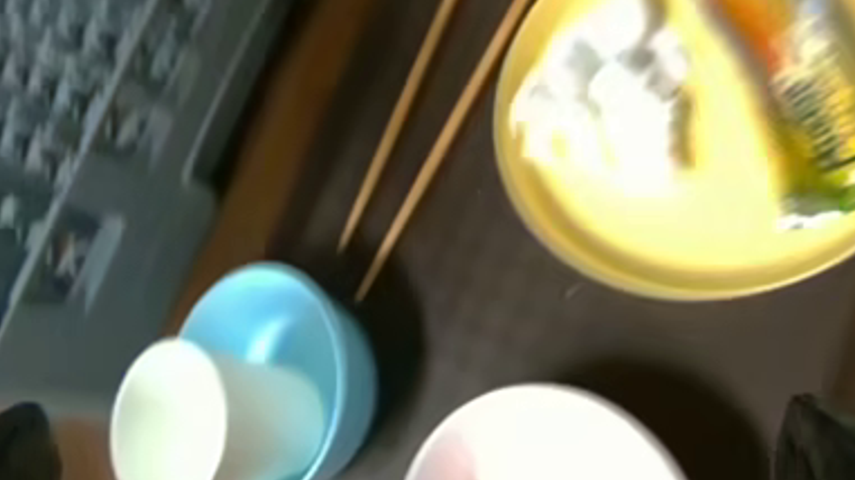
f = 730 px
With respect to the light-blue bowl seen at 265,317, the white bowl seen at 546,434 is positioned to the right in the frame.
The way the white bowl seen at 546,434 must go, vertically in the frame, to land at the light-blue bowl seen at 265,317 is up.
